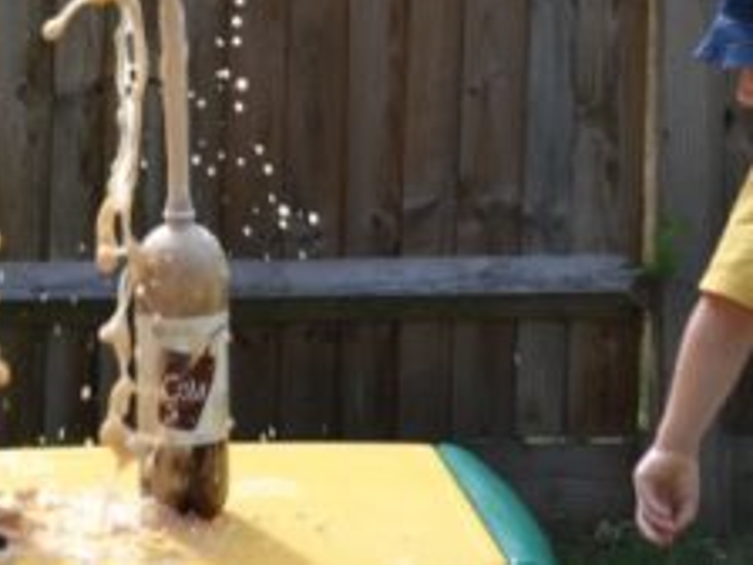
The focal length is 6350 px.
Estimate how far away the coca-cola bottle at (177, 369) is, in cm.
647.7
